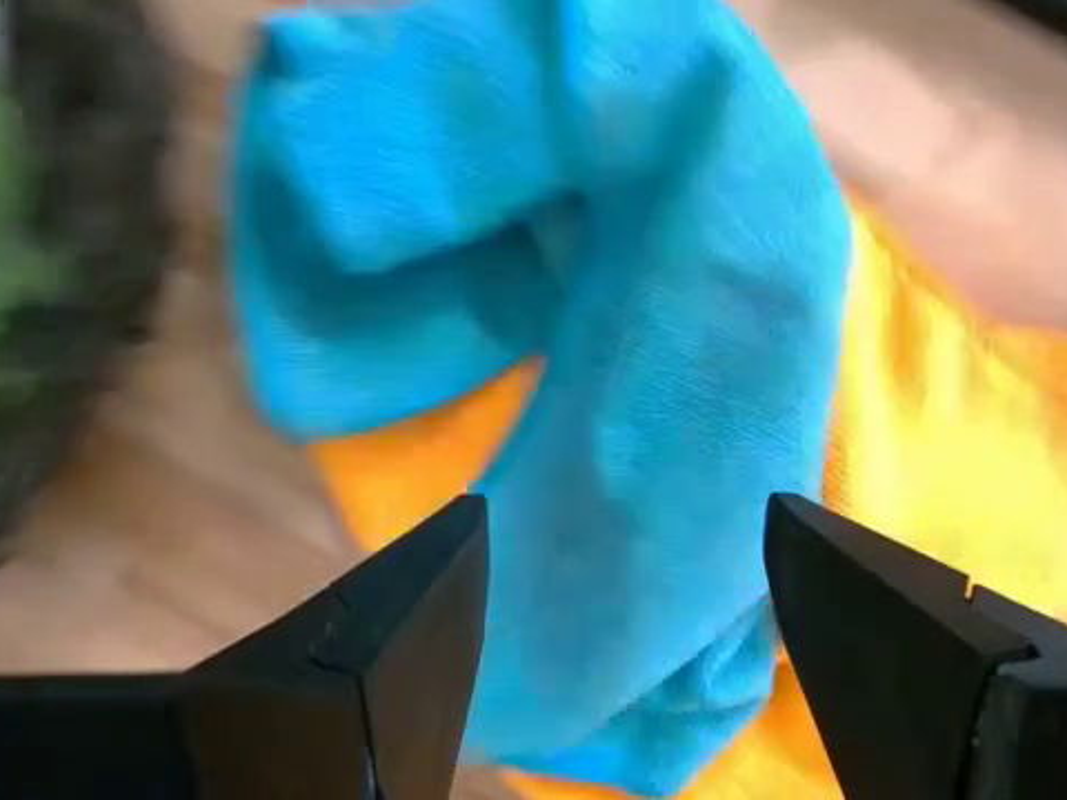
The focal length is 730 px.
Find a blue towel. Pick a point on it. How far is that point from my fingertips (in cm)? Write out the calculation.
Where the fingertips would meet: pixel (639, 526), depth ≈ 10.9 cm
Blue towel: pixel (534, 176), depth ≈ 17.9 cm
Forward = object depth - fingertip depth = 17.9 - 10.9 = 7.0 cm
Right of the fingertips ≈ -1.9 cm
Down from the fingertips ≈ -7.5 cm
Straight-line distance = √(forward² + right² + down²) = √(7.0² + (-1.9)² + (-7.5)²) = 10.4 cm
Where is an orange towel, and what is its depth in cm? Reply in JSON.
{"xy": [1048, 454], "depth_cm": 19.7}
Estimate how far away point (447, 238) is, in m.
0.18
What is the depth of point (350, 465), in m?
0.21
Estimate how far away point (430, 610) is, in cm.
7.4
